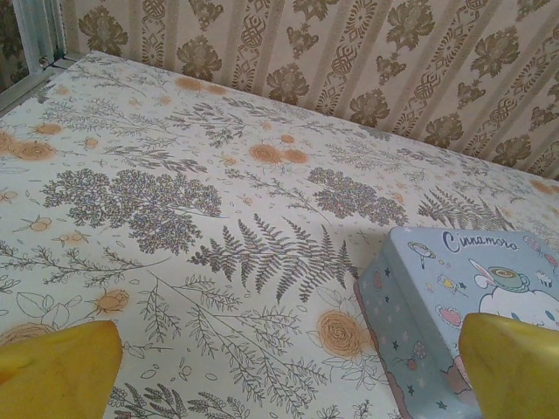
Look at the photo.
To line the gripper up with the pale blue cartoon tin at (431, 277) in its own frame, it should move 10.5 cm right and 7.7 cm down.
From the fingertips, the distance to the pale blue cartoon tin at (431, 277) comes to 18.3 cm.
